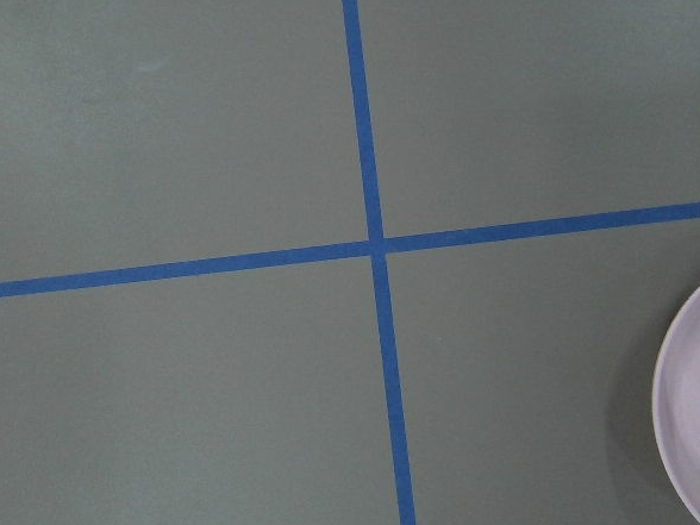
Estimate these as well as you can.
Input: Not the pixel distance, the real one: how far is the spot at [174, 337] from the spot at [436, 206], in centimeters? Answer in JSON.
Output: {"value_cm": 19.6}
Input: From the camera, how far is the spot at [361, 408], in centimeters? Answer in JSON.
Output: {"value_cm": 36.2}
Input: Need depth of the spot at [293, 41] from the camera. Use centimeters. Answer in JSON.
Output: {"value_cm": 37.6}
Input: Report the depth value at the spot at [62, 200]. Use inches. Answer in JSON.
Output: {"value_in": 15.2}
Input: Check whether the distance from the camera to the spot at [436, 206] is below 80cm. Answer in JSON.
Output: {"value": true}
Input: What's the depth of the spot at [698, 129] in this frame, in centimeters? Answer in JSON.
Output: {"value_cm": 34.8}
